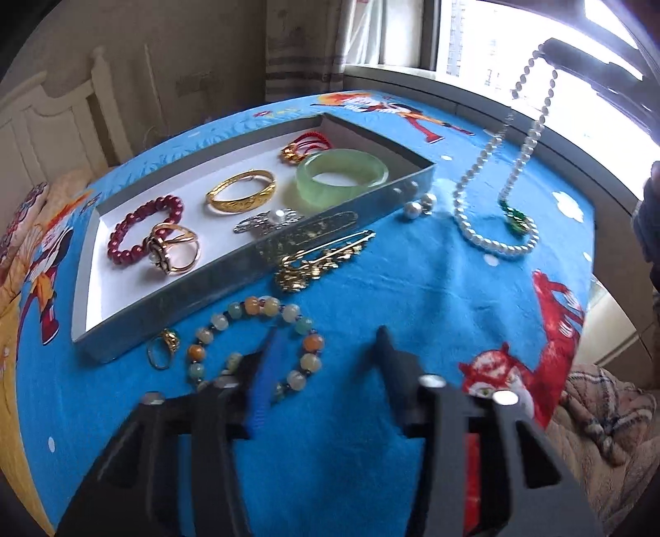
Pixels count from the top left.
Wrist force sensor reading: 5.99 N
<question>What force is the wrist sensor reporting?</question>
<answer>5.99 N</answer>
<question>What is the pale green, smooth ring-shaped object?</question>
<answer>A bangle</answer>
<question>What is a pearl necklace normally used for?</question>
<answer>It is worn around the neck as decoration.</answer>
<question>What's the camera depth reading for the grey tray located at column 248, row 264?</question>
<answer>about 13.6 cm</answer>
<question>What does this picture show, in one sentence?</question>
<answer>Black gripper jaws are in front of a blue cloth with cartoon figures, on which bracelets, brooches and other jewellery lie in and around a shallow box, while a string of white beads hangs at the right.</answer>
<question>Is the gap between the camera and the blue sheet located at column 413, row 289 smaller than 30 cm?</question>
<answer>yes</answer>
